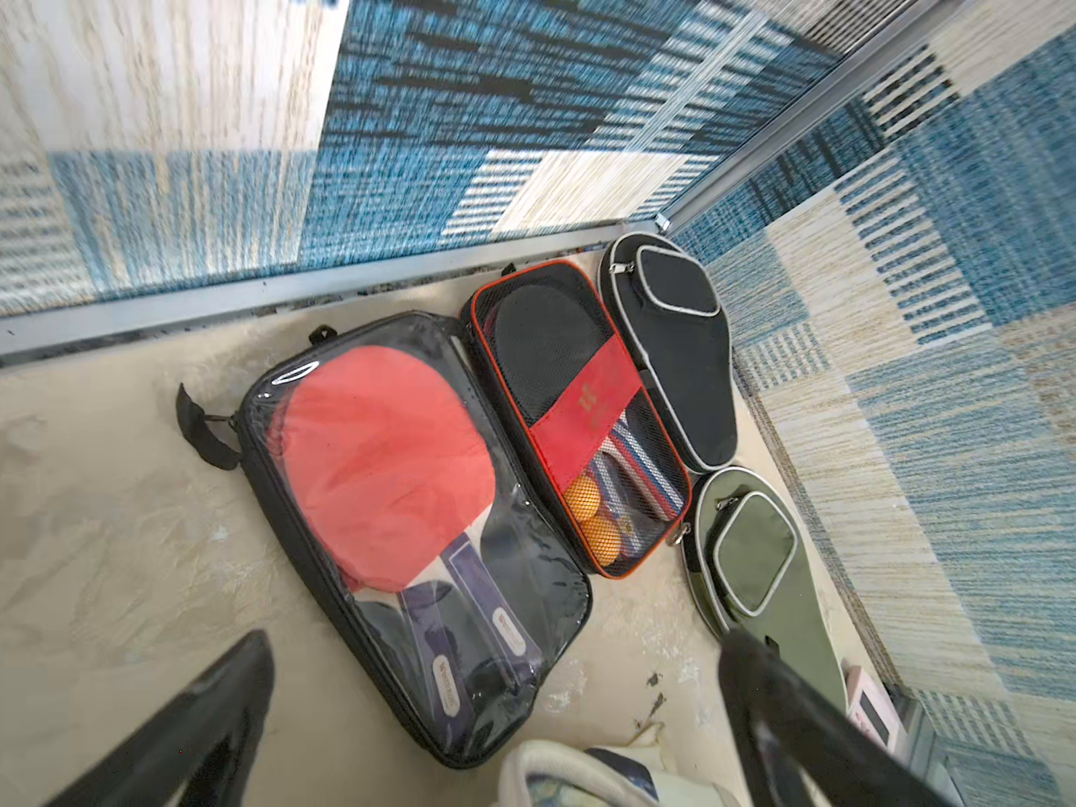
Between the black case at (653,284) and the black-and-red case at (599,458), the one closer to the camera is the black-and-red case.
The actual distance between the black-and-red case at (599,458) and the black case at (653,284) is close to 22 cm.
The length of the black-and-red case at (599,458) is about 27 cm.
